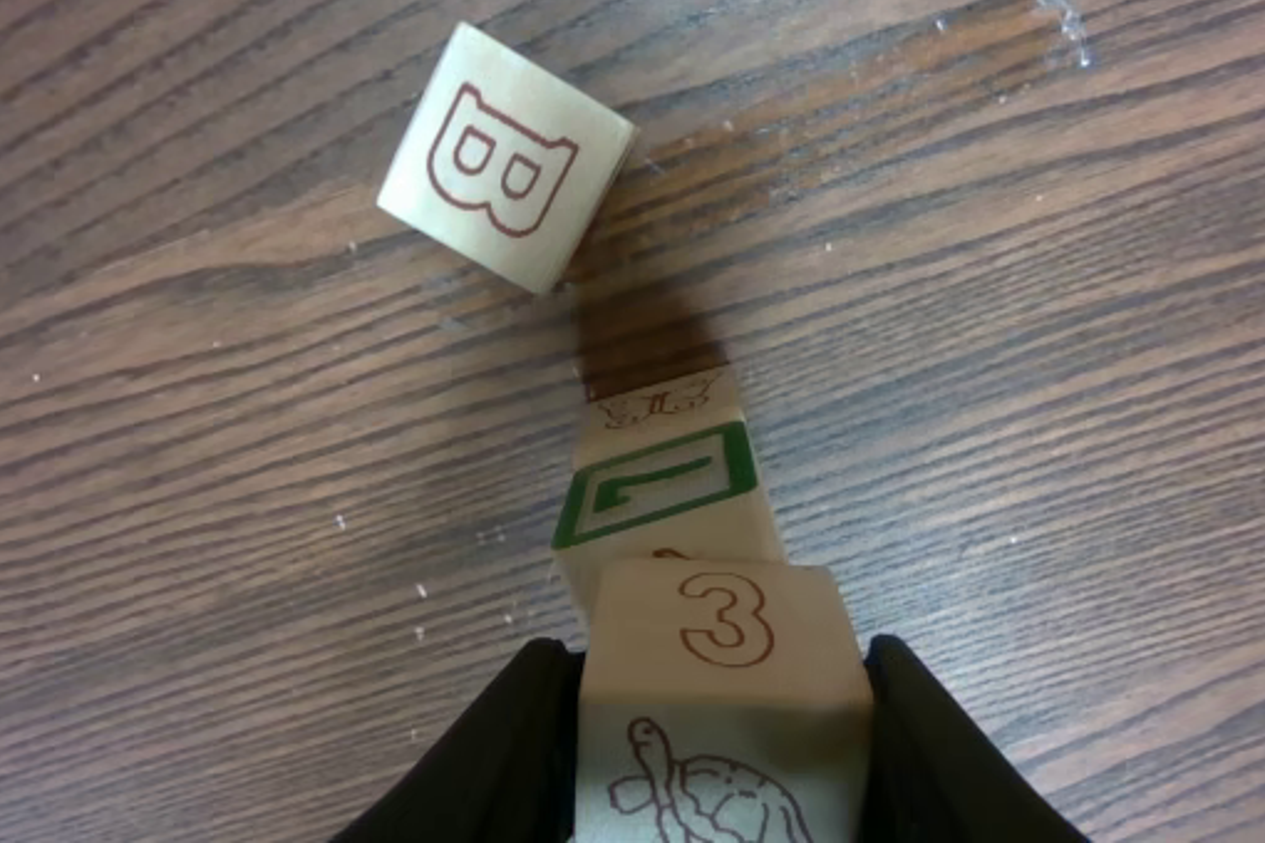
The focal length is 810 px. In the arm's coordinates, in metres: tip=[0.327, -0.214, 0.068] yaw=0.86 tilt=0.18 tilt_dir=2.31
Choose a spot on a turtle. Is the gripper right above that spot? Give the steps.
Turtle: pixel (720, 804)
Where the gripper would land: (684, 683)
Offset right in the image ≈ 0.004 m
Offset up in the image ≈ -0.003 m
Image right, in the arm's axes = (cos(yaw), sin(yaw)) = (cos(0.86), sin(0.86)) = (0.652, 0.758)
Image up, in the arm's axes = (-sin(yaw), cos(yaw)) = (-0.758, 0.652)
Move = offset right × image right + offset up × image up = 0.004 × (0.652, 0.758) + (-0.003) × (-0.758, 0.652) = (0.005, 0.001) m
New position = tip + move = (0.327, -0.214) + (0.005, 0.001) = (0.332, -0.213) m
Distance to move = √(0.005² + 0.001²) = 0.005 m
Lined up (within 0.02 m)? 0.005 < 0.02, so yes
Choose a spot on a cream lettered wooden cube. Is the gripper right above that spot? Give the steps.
Cream lettered wooden cube: pixel (517, 145)
Where the gripper would land: (684, 683)
Offset right in the image ≈ -0.024 m
Offset up in the image ≈ 0.062 m
Image right, in the arm's axes = (cos(yaw), sin(yaw)) = (cos(0.86), sin(0.86)) = (0.652, 0.758)
Image up, in the arm's axes = (-sin(yaw), cos(yaw)) = (-0.758, 0.652)
Move = offset right × image right + offset up × image up = -0.024 × (0.652, 0.758) + 0.062 × (-0.758, 0.652) = (-0.063, 0.022) m
New position = tip + move = (0.327, -0.214) + (-0.063, 0.022) = (0.264, -0.192) m
Distance to move = √((-0.063)² + 0.022²) = 0.067 m
Lined up (within 0.02 m)? 0.067 ≥ 0.02, so no
